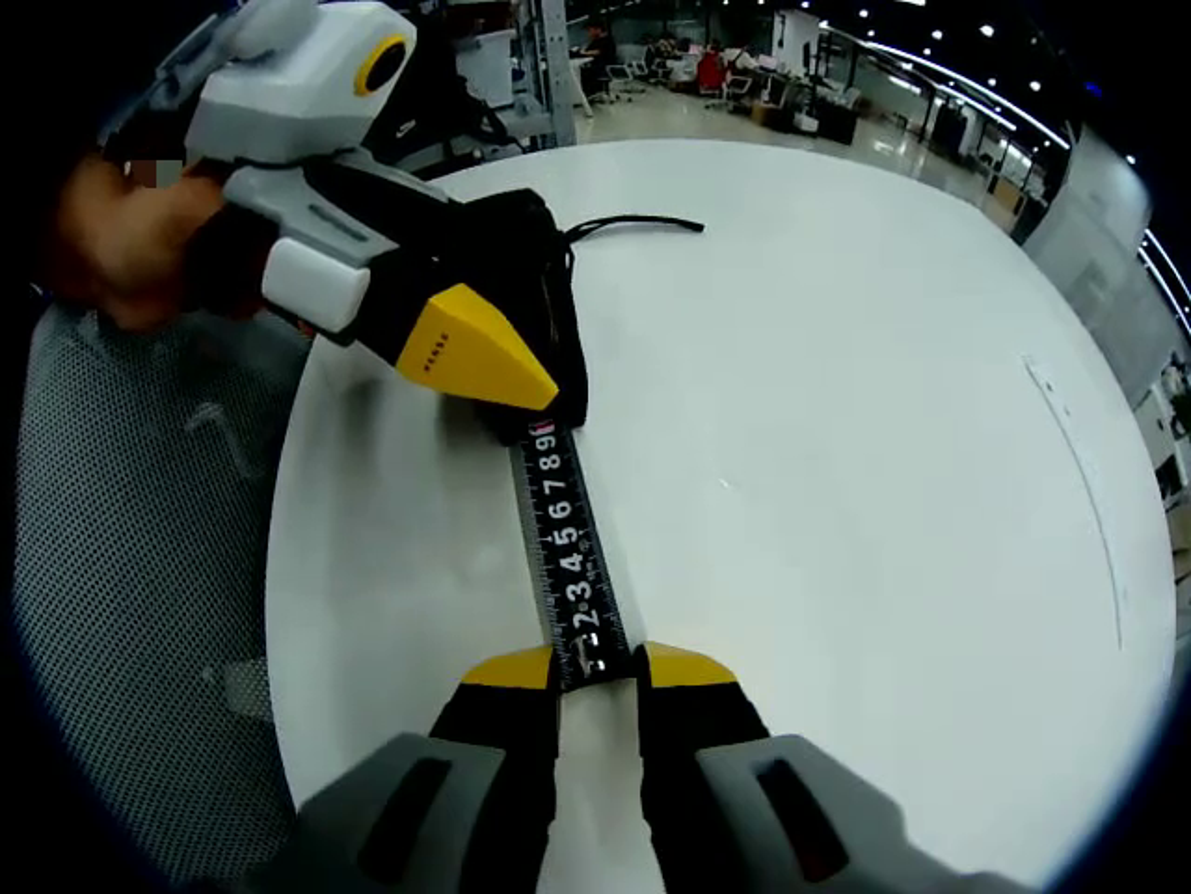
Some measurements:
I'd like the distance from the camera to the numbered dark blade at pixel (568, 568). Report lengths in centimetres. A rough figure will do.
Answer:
12 cm
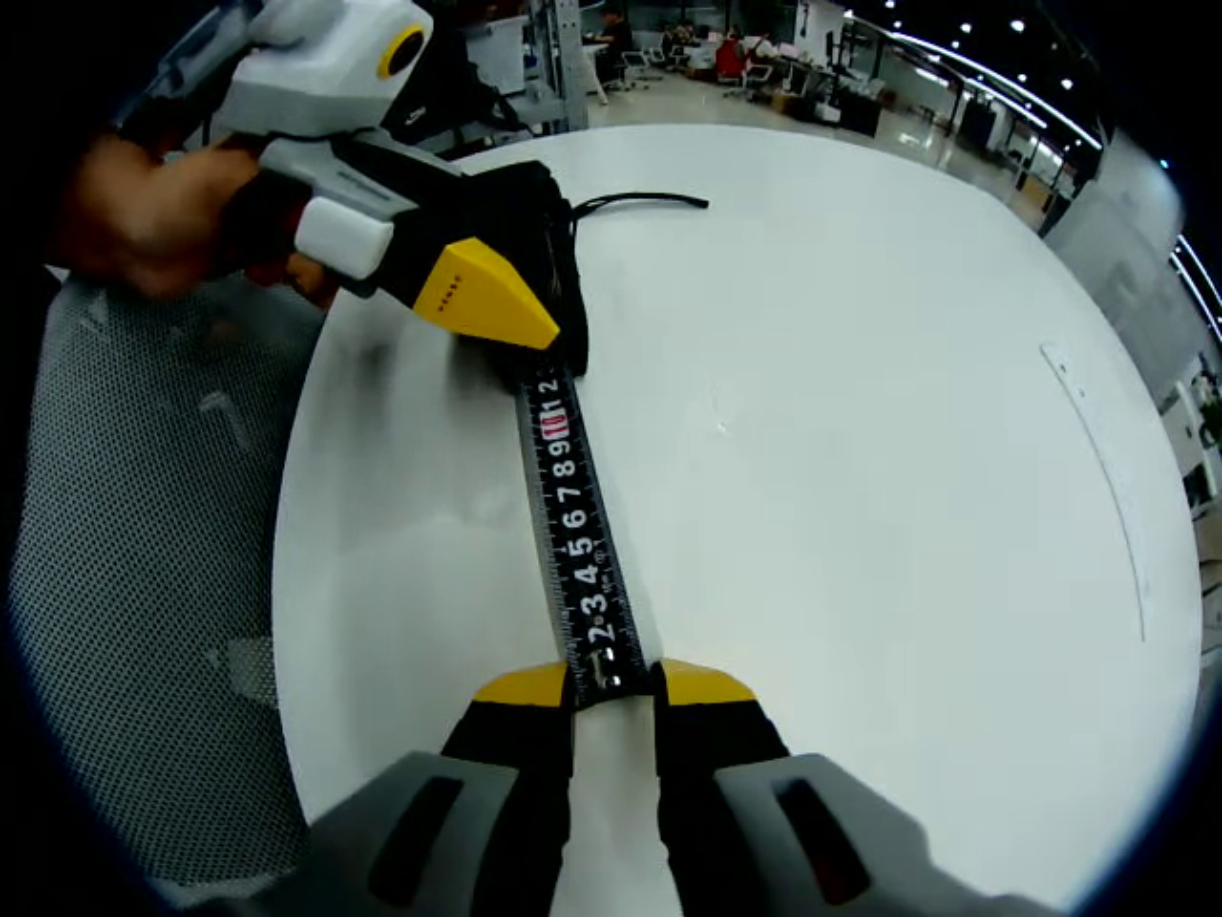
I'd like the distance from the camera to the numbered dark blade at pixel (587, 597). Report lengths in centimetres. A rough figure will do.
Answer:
12 cm
